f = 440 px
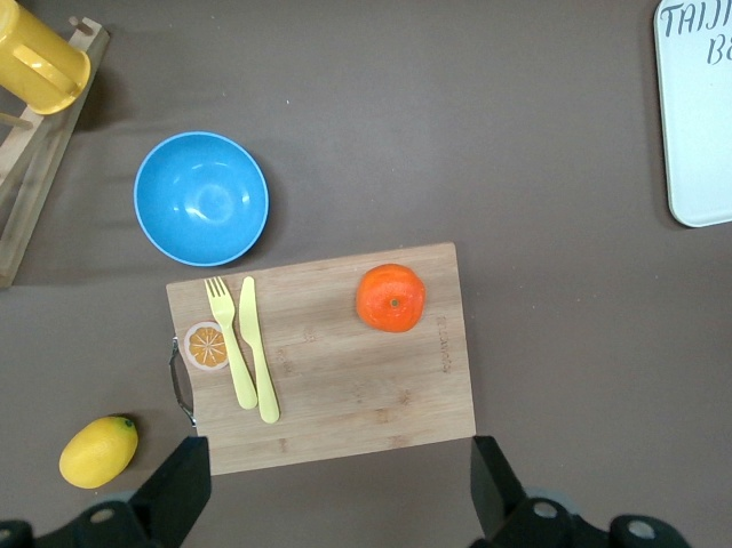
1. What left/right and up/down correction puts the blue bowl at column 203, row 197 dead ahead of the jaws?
0.172m left, 0.122m up
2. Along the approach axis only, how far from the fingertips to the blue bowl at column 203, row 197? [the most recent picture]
0.330m
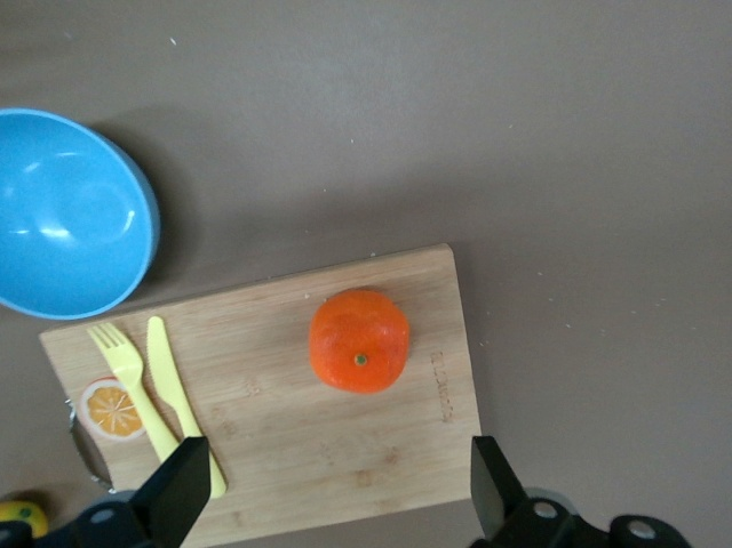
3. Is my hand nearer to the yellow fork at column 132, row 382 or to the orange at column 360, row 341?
the orange
